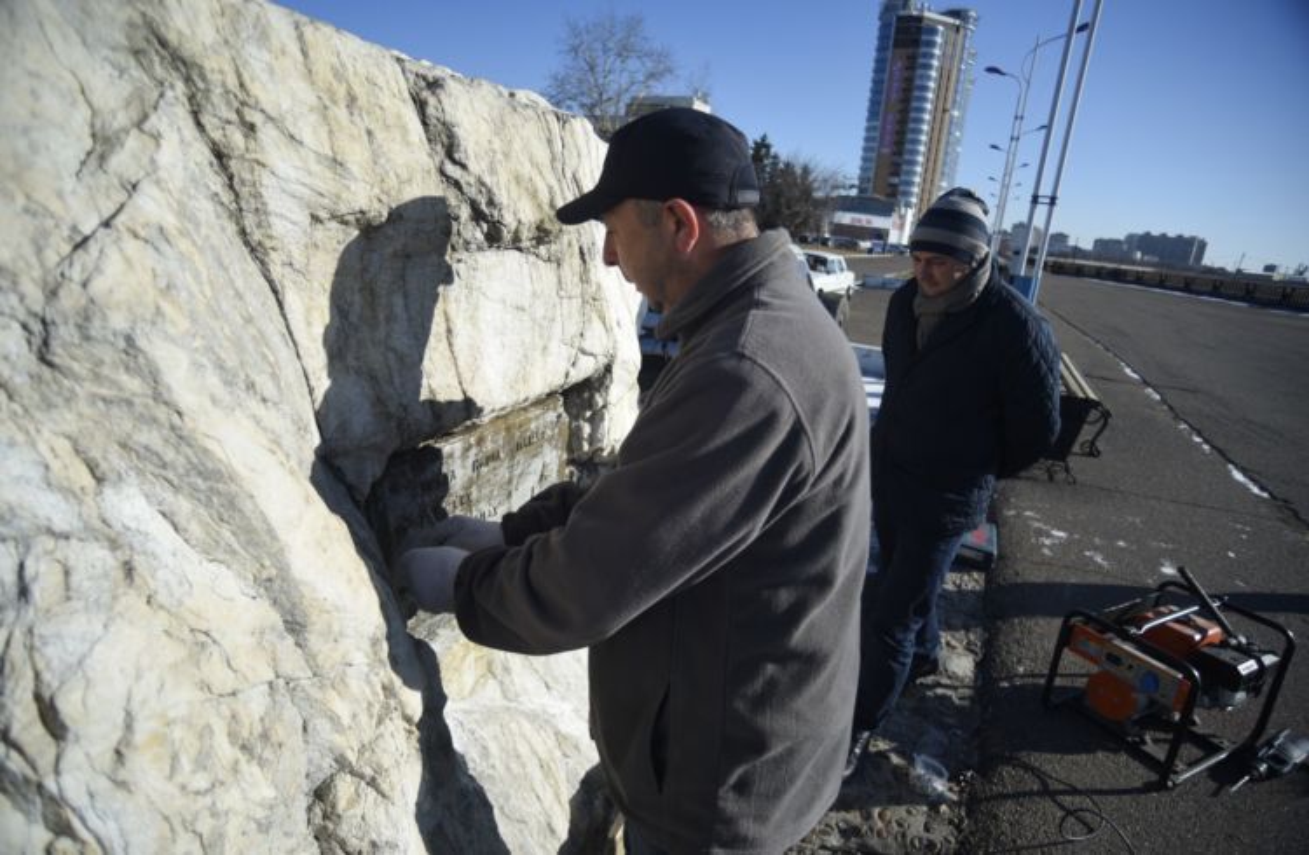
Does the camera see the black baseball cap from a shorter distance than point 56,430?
No
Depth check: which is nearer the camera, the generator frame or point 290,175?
From the camera's viewpoint, the closer of the generator frame and point 290,175 is point 290,175.
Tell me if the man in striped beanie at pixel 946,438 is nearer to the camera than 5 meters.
Yes
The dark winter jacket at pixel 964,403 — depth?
The camera is separated from the dark winter jacket at pixel 964,403 by 2.31 meters.
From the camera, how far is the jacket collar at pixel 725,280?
The jacket collar at pixel 725,280 has a depth from the camera of 1.28 meters.
